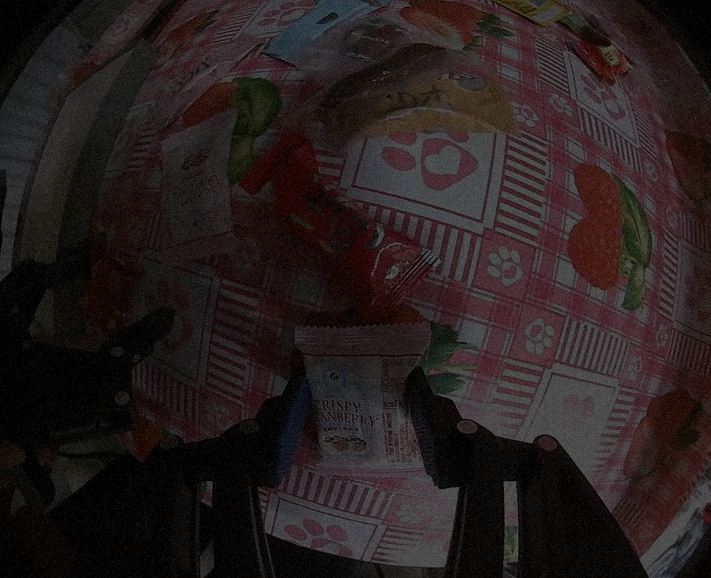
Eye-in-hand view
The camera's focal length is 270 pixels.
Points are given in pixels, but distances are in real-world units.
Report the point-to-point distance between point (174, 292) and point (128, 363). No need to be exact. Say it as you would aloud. Eight centimetres
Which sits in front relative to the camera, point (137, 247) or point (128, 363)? Point (128, 363)
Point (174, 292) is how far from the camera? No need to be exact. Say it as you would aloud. Nineteen centimetres
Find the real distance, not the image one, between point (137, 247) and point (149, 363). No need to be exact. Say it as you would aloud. Eleven centimetres
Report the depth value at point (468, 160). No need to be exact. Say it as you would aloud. Sixteen centimetres
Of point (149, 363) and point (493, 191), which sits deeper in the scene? Point (149, 363)
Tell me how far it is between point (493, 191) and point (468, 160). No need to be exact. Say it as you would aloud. Three centimetres
